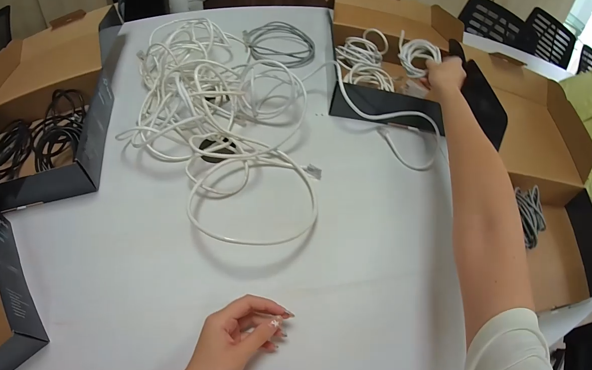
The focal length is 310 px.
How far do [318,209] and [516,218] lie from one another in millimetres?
257

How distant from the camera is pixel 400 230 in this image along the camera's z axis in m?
0.419

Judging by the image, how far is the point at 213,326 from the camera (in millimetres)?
271

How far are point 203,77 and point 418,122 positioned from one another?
1.374 feet

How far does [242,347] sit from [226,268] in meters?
0.115

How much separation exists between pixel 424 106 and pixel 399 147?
0.117m

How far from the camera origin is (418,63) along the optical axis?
1.738 feet

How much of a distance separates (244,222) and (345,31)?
1.566 feet

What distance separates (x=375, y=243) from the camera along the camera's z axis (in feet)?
1.321

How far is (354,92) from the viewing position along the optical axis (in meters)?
0.552

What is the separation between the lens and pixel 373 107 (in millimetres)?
546

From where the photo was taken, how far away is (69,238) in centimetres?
33.7

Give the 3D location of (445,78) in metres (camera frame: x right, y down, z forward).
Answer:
(0.230, -0.166, 0.413)

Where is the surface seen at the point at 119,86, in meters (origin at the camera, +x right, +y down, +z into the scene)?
(-0.370, -0.217, 0.558)

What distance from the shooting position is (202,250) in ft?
1.209

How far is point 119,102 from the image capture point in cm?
53.1

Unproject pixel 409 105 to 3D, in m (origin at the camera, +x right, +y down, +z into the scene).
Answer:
(0.218, -0.153, 0.551)

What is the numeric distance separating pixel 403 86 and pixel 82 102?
0.617 meters
